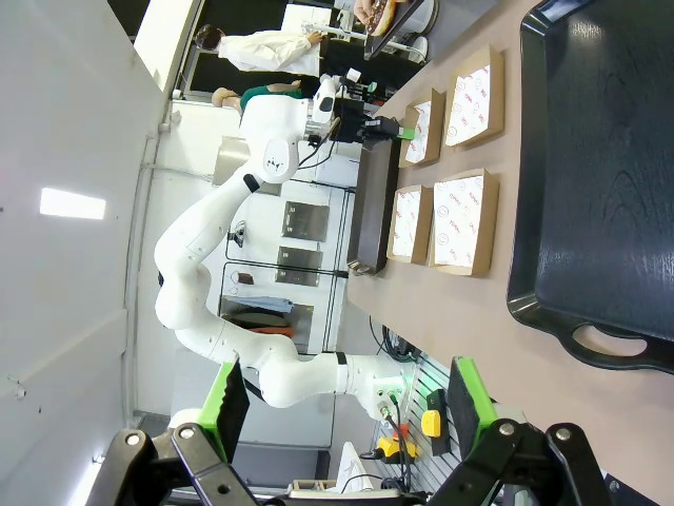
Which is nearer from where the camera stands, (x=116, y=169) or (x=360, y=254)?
(x=360, y=254)

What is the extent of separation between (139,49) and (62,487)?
448.1cm

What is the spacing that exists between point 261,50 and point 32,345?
2386 millimetres

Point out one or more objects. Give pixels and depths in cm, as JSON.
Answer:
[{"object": "plain white wall", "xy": [74, 105], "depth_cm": 205.4}, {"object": "bright rectangular light", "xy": [74, 203], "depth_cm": 234.3}]

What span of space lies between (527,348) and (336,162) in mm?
4165

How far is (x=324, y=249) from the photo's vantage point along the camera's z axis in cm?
436.0

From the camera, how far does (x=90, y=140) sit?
241.6 centimetres

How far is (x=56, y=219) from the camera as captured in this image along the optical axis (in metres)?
2.12

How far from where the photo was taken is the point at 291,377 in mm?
924

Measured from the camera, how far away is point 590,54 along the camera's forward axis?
304 mm

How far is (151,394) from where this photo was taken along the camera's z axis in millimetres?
3863

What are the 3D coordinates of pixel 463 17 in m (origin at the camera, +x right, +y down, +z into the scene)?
(0.870, -1.687, 2.178)

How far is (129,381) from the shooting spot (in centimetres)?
365.0

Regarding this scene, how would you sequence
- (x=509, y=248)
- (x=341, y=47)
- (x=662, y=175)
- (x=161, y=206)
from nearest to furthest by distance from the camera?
(x=662, y=175) < (x=509, y=248) < (x=341, y=47) < (x=161, y=206)

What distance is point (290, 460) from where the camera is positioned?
13.950 ft

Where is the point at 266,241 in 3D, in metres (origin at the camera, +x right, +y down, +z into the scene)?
(-0.791, -0.220, 4.224)

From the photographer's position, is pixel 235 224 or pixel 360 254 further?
pixel 235 224

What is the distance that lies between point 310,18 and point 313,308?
3.06 meters
